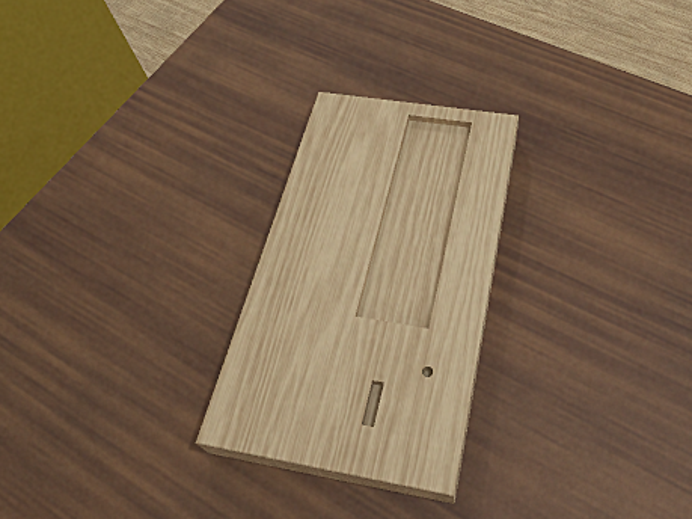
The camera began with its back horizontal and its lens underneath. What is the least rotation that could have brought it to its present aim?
29 deg.

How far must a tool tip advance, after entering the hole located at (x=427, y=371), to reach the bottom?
6mm.

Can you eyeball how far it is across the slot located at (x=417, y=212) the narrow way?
37mm.

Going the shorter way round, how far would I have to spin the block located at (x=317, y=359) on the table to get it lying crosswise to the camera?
76 deg.

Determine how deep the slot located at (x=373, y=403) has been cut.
6mm.

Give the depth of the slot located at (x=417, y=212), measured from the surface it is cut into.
5mm.

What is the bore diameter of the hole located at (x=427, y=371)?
5mm.

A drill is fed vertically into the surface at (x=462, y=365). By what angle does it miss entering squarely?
0 deg.

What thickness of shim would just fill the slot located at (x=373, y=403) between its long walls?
6mm.

